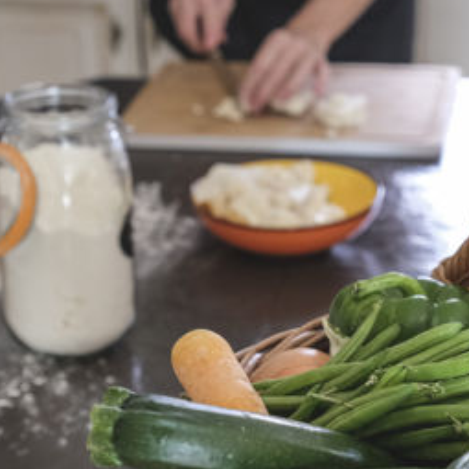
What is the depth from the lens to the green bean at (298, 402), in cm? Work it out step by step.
Edge pixels: (265, 404), (339, 402)
True size parallel to the image plane ≈ 5.1 cm
Size in pixels = √((339 − 265)² + (404 − 402)²) = 74 px
Focal length ≈ 1080 px
Distance = focal length × true size / size in pixels = 1080 × 5.1 / 74 = 74.4 cm
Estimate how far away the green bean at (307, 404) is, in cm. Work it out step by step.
Edge pixels: (312, 390), (295, 420)
True size parallel to the image plane ≈ 2.3 cm
Size in pixels = √((312 − 295)² + (420 − 390)²) = 34 px
Distance = focal length × true size / size in pixels = 1080 × 2.3 / 34 = 73.1 cm
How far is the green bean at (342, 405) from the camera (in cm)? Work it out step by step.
Edge pixels: (315, 425), (371, 388)
True size parallel to the image plane ≈ 4.4 cm
Size in pixels = √((371 − 315)² + (425 − 388)²) = 67 px
Distance = focal length × true size / size in pixels = 1080 × 4.4 / 67 = 70.9 cm
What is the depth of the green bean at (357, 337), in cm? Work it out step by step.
Edge pixels: (379, 304), (331, 361)
True size parallel to the image plane ≈ 5.4 cm
Size in pixels = √((379 − 331)² + (361 − 304)²) = 75 px
Distance = focal length × true size / size in pixels = 1080 × 5.4 / 75 = 77.8 cm
